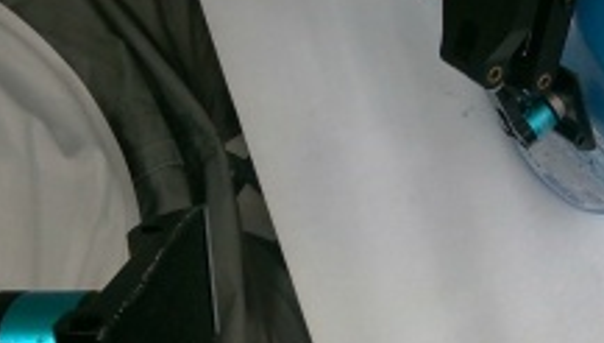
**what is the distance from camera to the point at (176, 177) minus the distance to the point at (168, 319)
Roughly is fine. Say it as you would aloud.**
two hundred ninety millimetres

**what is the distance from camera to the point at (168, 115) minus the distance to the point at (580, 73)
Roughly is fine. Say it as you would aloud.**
two hundred millimetres

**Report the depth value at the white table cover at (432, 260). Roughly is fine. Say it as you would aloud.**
three hundred twenty-six millimetres

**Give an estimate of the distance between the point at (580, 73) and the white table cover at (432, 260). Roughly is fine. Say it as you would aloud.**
one hundred fifty-six millimetres

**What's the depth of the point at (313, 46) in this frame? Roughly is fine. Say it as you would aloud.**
three hundred fifty-three millimetres

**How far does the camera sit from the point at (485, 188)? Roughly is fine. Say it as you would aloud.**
three hundred twenty-seven millimetres

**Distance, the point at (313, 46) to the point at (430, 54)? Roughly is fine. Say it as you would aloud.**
sixty-seven millimetres

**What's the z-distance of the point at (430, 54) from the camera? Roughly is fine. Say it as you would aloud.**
three hundred forty-one millimetres

